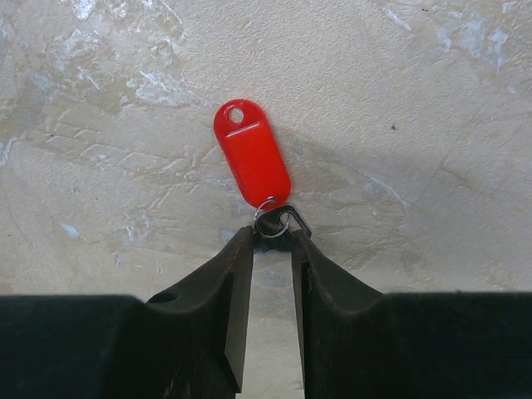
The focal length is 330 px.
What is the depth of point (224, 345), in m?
0.068
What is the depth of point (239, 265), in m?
0.102
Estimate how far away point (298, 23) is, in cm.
11.7
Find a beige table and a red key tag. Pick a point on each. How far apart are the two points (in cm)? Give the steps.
Beige table: pixel (432, 100), depth ≈ 12.7 cm
Red key tag: pixel (251, 162), depth ≈ 13.3 cm
Offset across the image ≈ 7.6 cm
Depth offset = 13.3 − 12.7 = 0.6 cm
Straight-line distance = √(offset across the image² + depth offset²) = √(7.6² + 0.6²) = 7.6 cm
